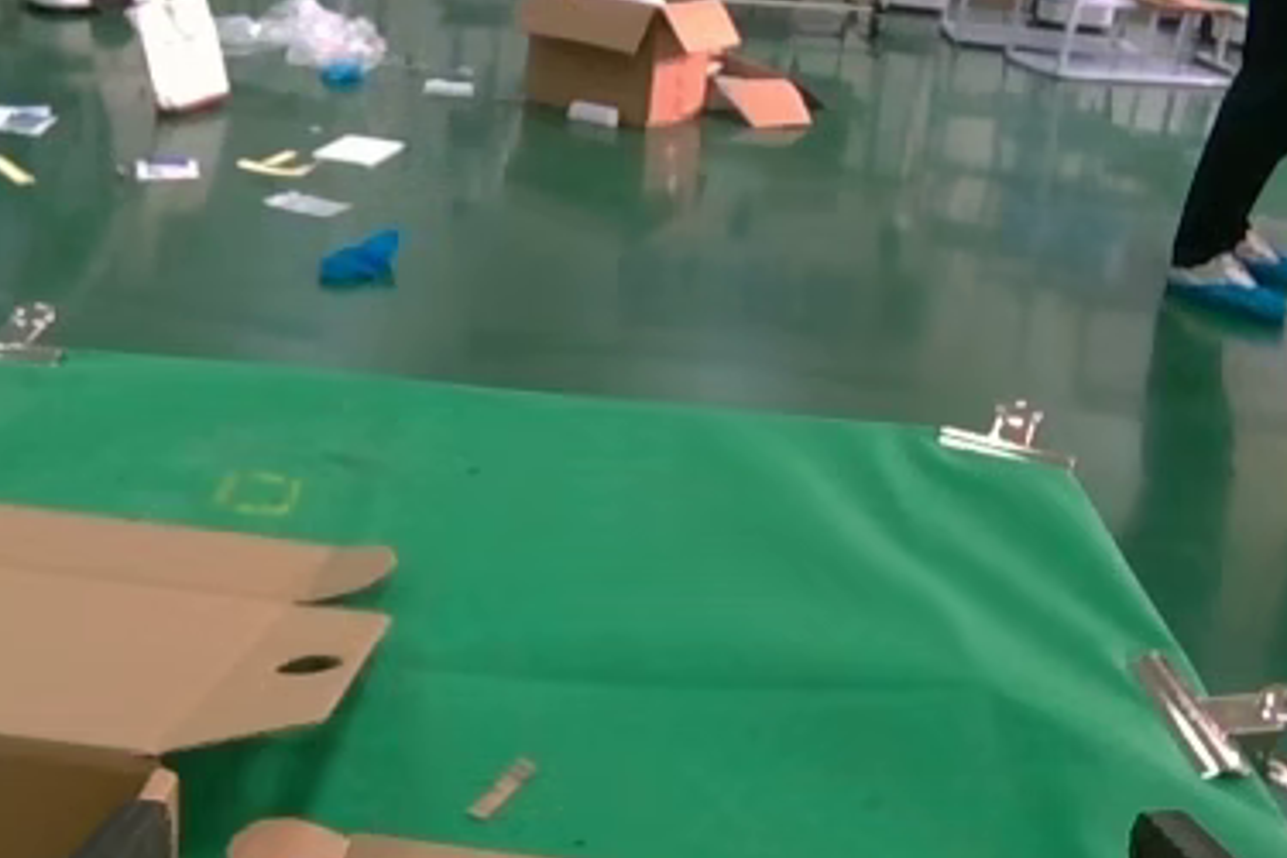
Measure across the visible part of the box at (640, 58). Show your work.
Actual span ≈ 59.4 cm
Edges: (529, 48), (707, 65)
Span in the image = sqrt((707 - 529)^2 + (65 - 48)^2) = 179 px
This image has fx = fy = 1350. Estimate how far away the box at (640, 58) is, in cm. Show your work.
Distance from the camera = focal length * actual span / span in the image = 1350 * 59.4 / 179 = 448.0 cm
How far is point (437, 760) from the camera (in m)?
0.500
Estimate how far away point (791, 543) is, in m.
0.672
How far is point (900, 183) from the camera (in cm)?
401.3
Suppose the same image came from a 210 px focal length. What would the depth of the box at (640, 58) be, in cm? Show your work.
Distance from the camera = focal length * actual span / span in the image = 210 * 59.4 / 179 = 69.7 cm
